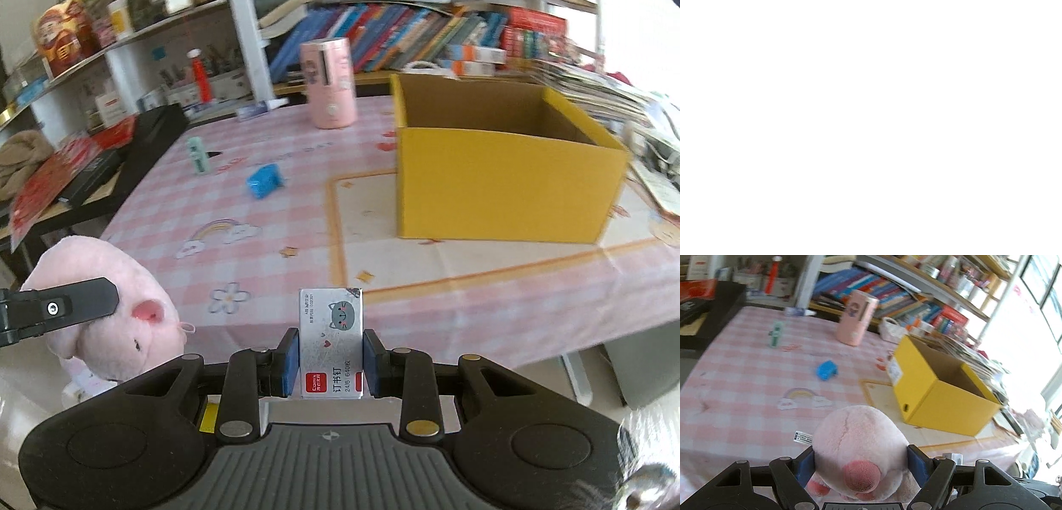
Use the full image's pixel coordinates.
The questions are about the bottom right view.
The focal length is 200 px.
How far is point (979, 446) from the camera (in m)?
0.465
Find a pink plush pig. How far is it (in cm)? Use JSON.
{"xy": [859, 443], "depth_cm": 11.5}
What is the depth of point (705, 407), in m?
0.237
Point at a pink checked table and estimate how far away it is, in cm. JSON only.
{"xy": [751, 388], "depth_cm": 31.1}
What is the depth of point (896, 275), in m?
0.796
